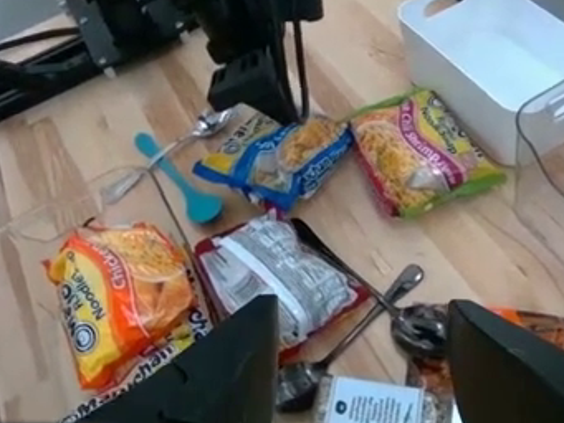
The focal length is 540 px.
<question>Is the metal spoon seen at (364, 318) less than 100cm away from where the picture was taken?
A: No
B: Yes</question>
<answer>B</answer>
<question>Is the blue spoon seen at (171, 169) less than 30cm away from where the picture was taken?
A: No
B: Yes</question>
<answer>A</answer>
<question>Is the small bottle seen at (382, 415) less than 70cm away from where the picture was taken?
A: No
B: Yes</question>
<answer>B</answer>
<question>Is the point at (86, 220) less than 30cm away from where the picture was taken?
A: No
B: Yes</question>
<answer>A</answer>
